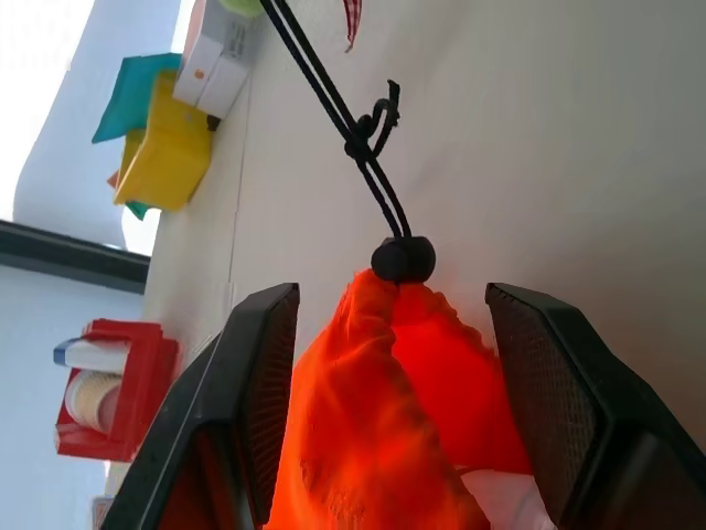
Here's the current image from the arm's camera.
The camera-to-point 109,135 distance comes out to 56.1 centimetres.
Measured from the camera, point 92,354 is 42.6 centimetres away.
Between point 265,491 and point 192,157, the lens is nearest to point 265,491.
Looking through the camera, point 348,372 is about 9.7 centimetres away.
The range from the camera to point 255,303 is 8.8 centimetres.
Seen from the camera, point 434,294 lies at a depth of 11.8 centimetres.
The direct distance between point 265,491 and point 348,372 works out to 3.1 centimetres.
